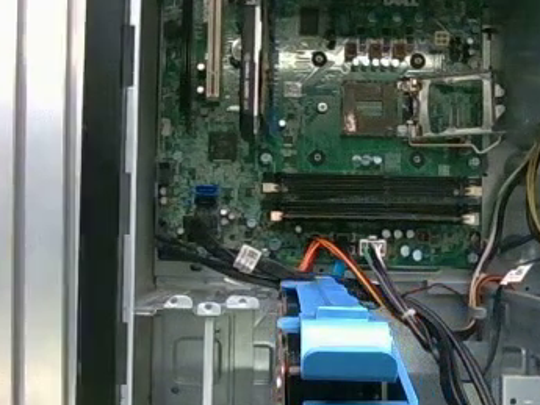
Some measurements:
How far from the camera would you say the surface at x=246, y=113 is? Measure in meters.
The depth is 0.402 m.
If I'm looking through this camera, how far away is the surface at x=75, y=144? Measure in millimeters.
It's roughly 495 mm from the lens.
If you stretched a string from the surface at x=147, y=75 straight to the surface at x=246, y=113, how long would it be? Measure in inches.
Close to 3.3 in.
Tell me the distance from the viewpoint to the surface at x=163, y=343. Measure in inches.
It's roughly 18.9 in from the lens.
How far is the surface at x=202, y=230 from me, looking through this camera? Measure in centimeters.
Maybe 41.7 cm.
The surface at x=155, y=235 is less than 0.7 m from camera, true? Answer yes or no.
Yes.
